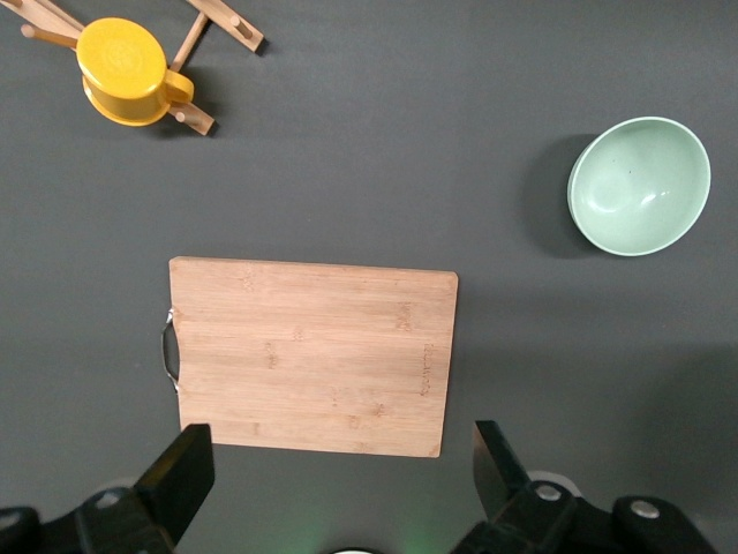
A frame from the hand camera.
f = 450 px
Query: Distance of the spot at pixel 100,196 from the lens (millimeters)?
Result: The spot at pixel 100,196 sits about 506 millimeters away.
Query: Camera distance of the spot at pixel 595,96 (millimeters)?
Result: It's about 465 millimeters away.
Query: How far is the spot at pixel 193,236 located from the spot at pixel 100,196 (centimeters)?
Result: roughly 11.3 centimeters
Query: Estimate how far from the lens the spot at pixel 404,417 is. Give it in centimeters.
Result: I'd say 54.8 centimeters.
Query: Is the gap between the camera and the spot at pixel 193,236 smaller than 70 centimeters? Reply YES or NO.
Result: YES
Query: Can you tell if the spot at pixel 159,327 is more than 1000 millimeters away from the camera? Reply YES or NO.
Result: NO
